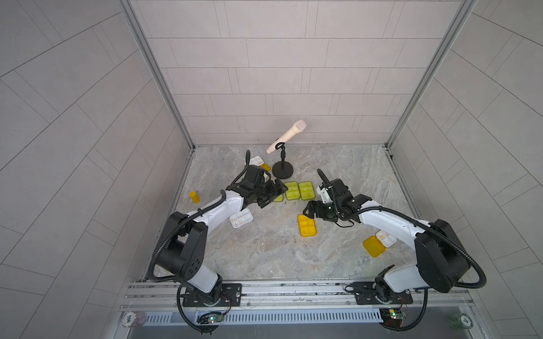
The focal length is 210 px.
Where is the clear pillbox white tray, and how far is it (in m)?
(244, 223), 0.902 m
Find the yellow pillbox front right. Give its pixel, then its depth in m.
(372, 244), 0.860 m
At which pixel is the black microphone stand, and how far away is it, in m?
(283, 169), 1.102 m
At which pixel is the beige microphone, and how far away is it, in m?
(285, 137), 0.919 m
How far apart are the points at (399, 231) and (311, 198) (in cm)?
49.9
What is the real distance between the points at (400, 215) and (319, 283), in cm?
42.9
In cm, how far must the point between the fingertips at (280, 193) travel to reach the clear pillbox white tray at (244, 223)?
20.6
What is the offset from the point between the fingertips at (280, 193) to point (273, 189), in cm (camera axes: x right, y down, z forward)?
-2.8, -3.1, -9.8
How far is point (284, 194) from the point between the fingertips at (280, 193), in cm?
12.4
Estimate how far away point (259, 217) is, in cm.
93.6
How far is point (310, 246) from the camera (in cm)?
85.5
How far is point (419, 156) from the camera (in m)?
1.012
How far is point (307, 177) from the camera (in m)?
1.086
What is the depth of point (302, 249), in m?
0.849
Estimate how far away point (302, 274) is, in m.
0.791
